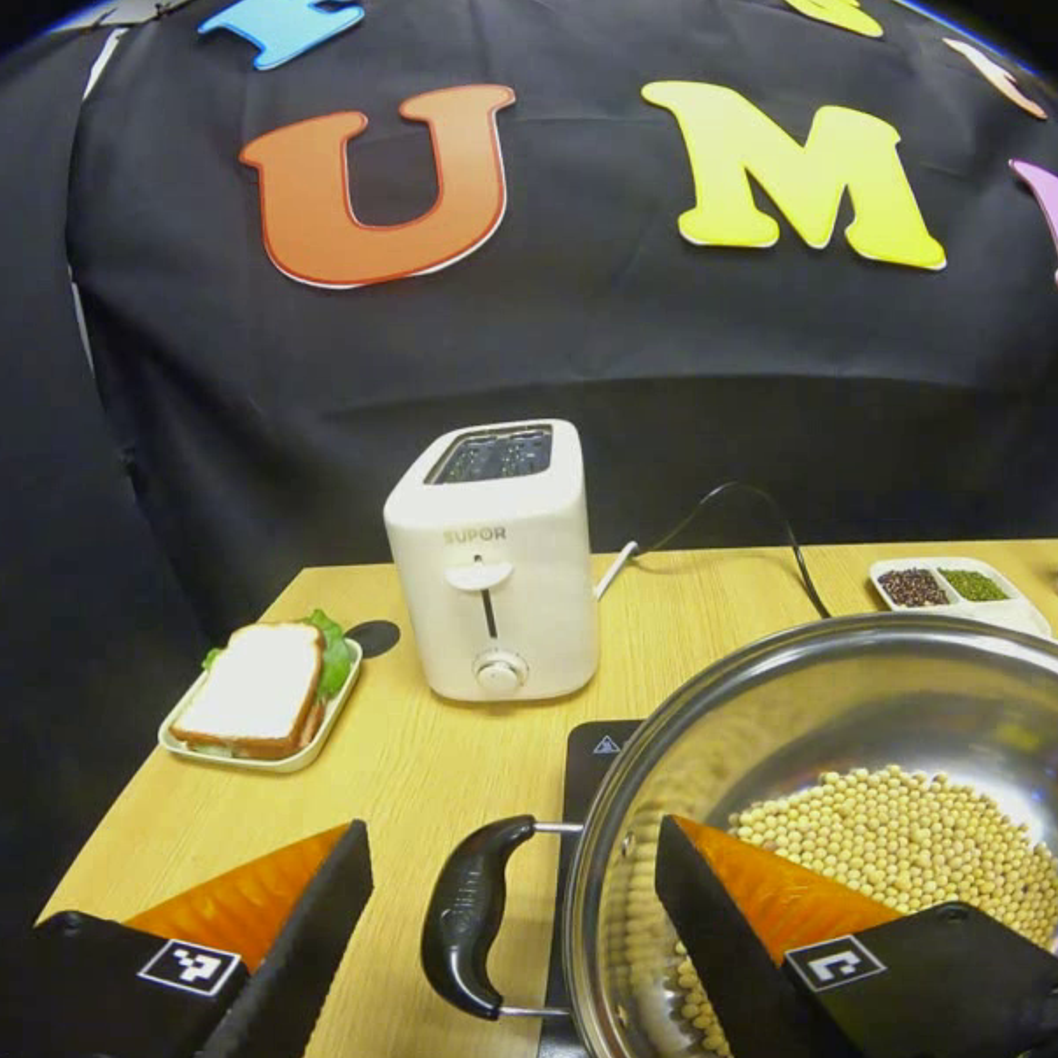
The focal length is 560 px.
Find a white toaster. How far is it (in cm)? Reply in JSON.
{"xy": [484, 503], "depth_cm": 30.2}
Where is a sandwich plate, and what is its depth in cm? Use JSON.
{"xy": [296, 761], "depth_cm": 31.0}
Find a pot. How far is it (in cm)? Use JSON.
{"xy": [967, 699], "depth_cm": 19.5}
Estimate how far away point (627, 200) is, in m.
0.410
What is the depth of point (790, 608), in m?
0.426
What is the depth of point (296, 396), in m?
0.526
